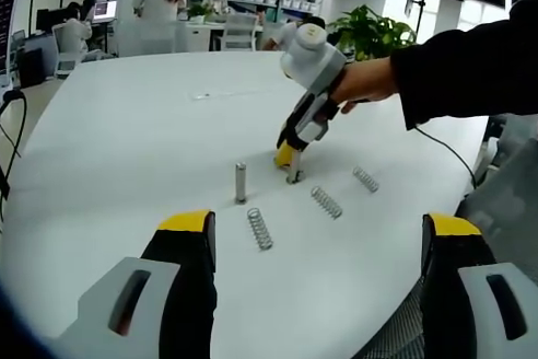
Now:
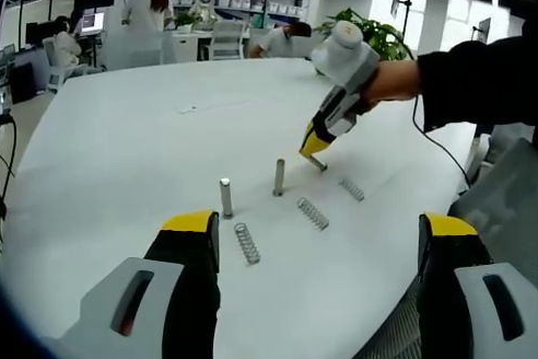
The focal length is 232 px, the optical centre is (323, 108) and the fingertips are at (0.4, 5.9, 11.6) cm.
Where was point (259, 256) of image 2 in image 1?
[272, 242]
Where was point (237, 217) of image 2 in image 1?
[251, 202]
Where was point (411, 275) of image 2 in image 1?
[415, 275]
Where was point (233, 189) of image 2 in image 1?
[247, 174]
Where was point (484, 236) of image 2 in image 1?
[488, 237]
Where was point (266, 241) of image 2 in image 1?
[278, 228]
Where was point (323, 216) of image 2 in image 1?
[336, 204]
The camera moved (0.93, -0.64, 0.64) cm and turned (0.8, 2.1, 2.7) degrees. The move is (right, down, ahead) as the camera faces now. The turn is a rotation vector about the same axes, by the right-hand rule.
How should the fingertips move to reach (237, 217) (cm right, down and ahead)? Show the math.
Match in image 1: (251, 202)
Lens distortion: too large to triangulate
Depth by eye ~ 26.0 cm
Right of the camera ~ -11.0 cm
Down from the camera ~ 13.9 cm
From the fingertips = (right, down, depth) - fingertips = (-11.0, 13.9, 26.0) - (0.4, 5.9, 11.6) = (-11.4, 8.0, 14.4) cm
Between the fingers? no
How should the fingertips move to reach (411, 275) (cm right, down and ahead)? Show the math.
Match in image 1: (415, 275)
Lens distortion: too large to triangulate
Depth by eye ~ 20.7 cm
Right of the camera ~ 10.3 cm
Down from the camera ~ 19.6 cm
From the fingertips = (right, down, depth) - fingertips = (10.3, 19.6, 20.7) - (0.4, 5.9, 11.6) = (9.9, 13.7, 9.1) cm
Between the fingers? no
